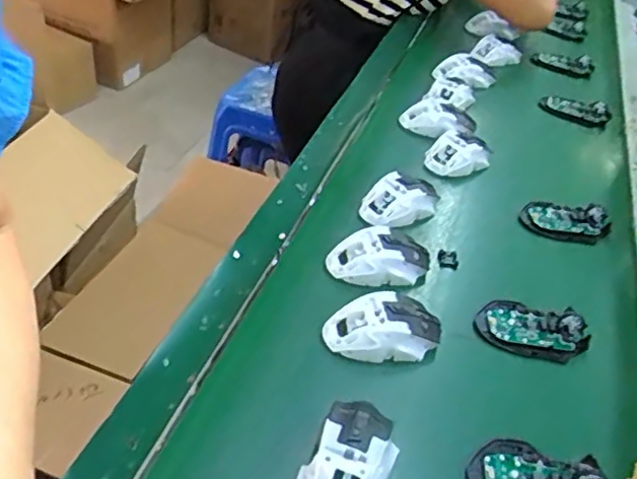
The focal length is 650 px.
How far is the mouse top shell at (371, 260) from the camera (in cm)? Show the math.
Opposite edges: (325, 259), (429, 259)
True span ≈ 11.5 cm
Span in the image = 429 - 325 = 104 px
Depth = focal length × true span / span in the image = 650 × 11.5 / 104 = 71.9 cm
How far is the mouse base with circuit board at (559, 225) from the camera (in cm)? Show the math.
Opposite edges: (518, 219), (611, 223)
True span ≈ 11.8 cm
Span in the image = √((611 - 518)² + (223 - 219)²) = 93 px
Depth = focal length × true span / span in the image = 650 × 11.8 / 93 = 82.5 cm
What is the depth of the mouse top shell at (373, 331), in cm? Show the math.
Opposite edges: (321, 328), (440, 325)
True span ≈ 11.6 cm
Span in the image = √((440 - 321)² + (328 - 325)²) = 119 px
Depth = focal length × true span / span in the image = 650 × 11.6 / 119 = 63.4 cm
